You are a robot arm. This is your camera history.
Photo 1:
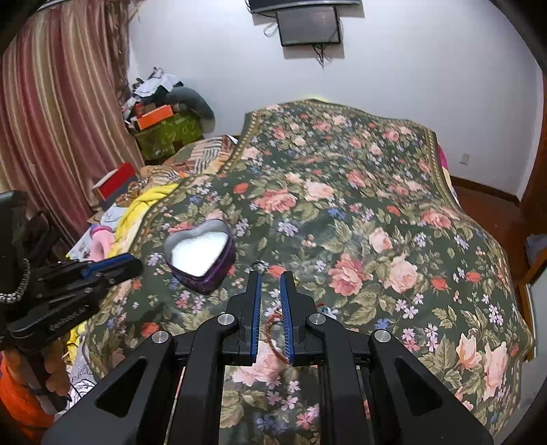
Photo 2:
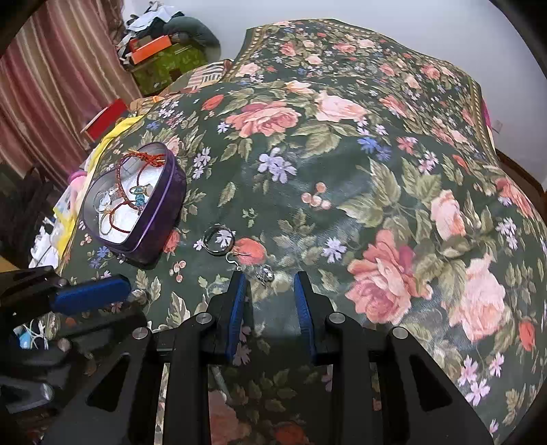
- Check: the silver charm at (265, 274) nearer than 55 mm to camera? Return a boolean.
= false
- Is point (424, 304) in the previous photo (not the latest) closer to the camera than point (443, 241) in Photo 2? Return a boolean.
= false
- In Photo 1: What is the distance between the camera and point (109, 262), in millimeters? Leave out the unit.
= 155
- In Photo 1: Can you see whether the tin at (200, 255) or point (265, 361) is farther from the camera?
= tin at (200, 255)
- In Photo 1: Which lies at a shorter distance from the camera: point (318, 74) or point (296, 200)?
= point (296, 200)
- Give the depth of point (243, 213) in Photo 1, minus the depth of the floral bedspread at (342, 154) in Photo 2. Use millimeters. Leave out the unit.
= 195
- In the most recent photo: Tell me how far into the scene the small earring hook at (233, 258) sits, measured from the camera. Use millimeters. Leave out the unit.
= 138
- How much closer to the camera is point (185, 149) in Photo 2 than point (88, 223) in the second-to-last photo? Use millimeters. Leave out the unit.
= 788
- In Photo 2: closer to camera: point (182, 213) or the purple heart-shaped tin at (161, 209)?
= purple heart-shaped tin at (161, 209)
